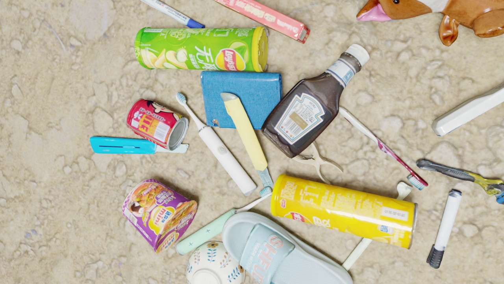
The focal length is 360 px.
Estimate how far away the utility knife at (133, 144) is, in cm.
69.0
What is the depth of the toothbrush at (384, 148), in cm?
57.5
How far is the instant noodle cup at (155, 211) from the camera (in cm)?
65.4
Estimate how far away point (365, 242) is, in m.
0.585
